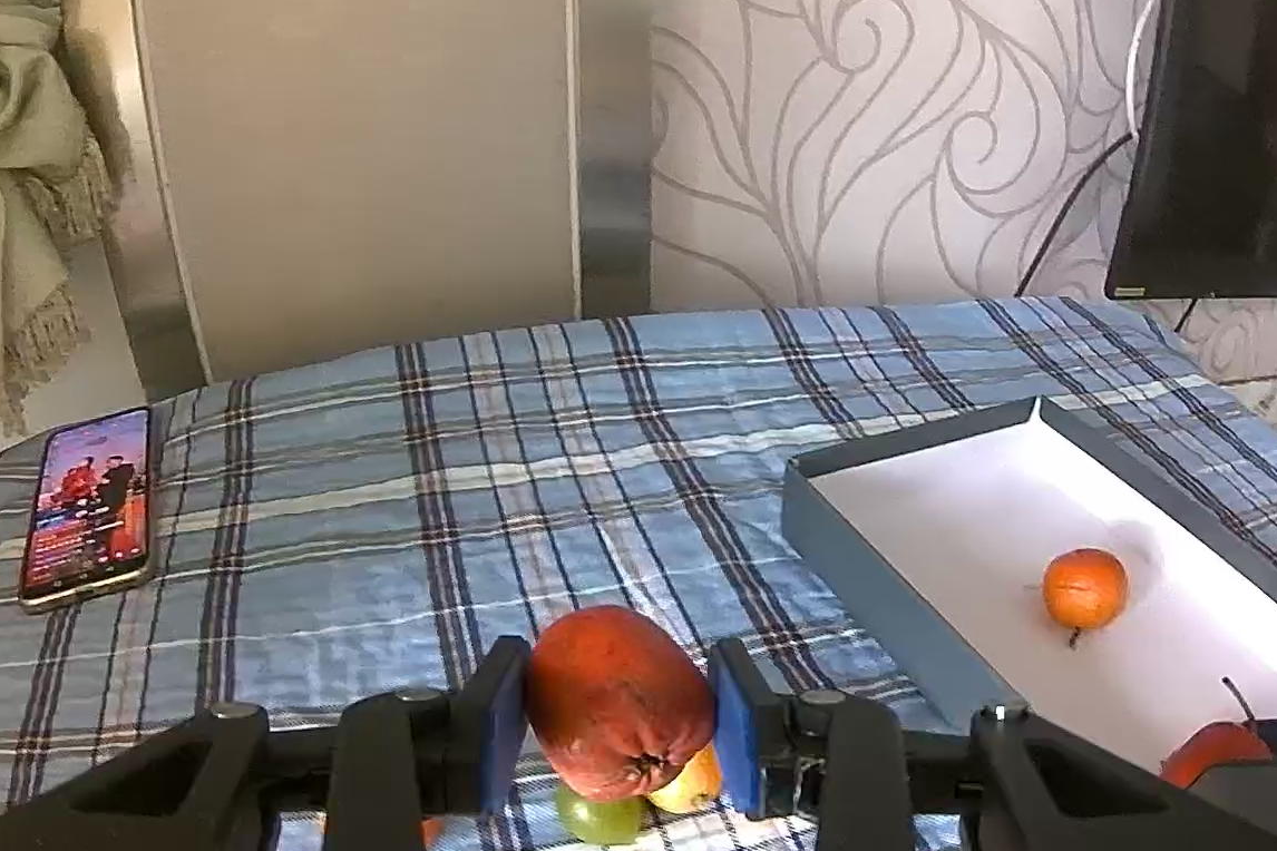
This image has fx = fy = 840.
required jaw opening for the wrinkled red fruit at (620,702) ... 29 millimetres
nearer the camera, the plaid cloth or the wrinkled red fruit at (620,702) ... the wrinkled red fruit
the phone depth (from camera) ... 398 millimetres
